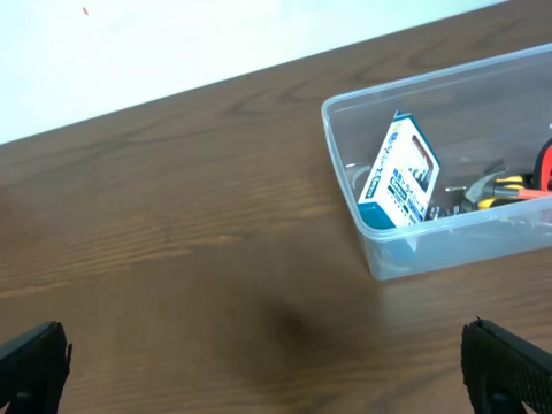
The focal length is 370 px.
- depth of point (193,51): 610 millimeters.
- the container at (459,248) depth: 323 millimeters.
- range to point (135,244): 463 millimeters.
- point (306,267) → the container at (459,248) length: 147 millimeters.
